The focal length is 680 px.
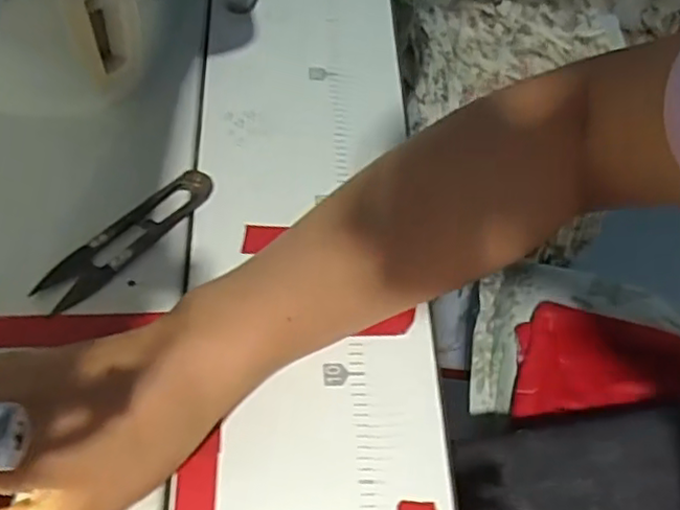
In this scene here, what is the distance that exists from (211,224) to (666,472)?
33.3 centimetres

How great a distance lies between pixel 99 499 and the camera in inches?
9.72

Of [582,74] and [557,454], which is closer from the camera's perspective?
[582,74]

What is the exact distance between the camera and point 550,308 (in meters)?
0.591

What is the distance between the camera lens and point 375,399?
31.2 cm

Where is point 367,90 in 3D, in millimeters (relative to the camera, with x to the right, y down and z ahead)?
(17, -101, 421)

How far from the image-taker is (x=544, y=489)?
44.3 cm

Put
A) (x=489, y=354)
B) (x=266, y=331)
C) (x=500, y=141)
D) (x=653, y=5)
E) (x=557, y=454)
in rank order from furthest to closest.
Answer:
1. (x=653, y=5)
2. (x=489, y=354)
3. (x=557, y=454)
4. (x=500, y=141)
5. (x=266, y=331)

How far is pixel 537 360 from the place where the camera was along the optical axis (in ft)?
1.883

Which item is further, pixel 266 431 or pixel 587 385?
pixel 587 385

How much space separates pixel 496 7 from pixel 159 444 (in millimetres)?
812

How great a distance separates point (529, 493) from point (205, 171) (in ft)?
0.947

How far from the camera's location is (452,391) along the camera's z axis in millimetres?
1107

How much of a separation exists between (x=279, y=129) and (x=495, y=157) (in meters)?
0.134

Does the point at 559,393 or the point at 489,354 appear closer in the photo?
the point at 559,393

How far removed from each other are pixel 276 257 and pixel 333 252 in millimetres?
26

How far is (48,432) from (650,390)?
1.607ft

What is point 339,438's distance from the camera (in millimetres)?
302

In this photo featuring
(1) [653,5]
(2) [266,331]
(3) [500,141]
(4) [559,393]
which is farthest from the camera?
(1) [653,5]

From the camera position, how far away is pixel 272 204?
36.7 cm

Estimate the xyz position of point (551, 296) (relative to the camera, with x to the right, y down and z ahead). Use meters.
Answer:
(0.190, 0.037, 0.611)

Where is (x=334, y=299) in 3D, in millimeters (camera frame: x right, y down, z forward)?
(-2, 19, 287)

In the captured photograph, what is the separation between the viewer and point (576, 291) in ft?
2.011
